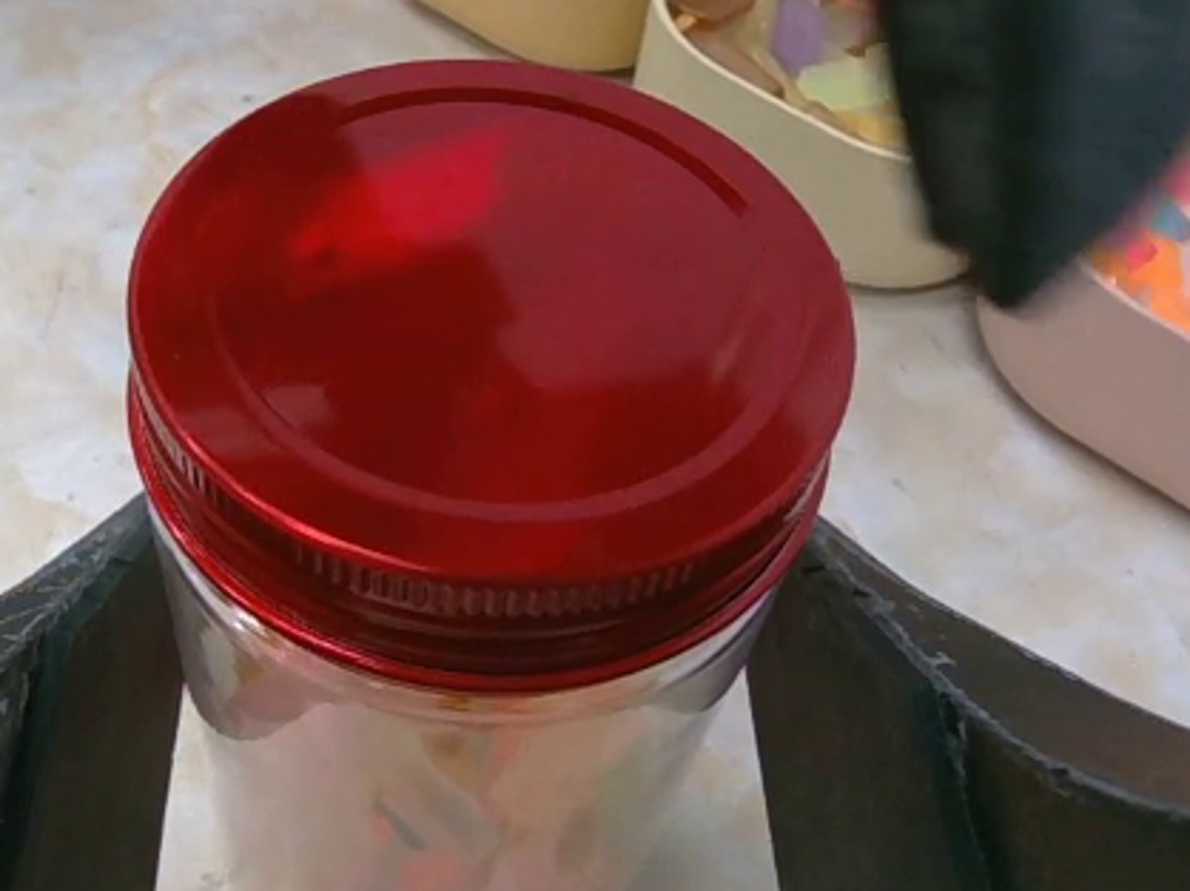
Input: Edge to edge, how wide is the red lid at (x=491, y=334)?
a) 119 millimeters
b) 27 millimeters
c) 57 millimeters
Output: c
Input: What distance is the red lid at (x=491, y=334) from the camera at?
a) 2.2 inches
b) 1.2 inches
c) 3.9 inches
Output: c
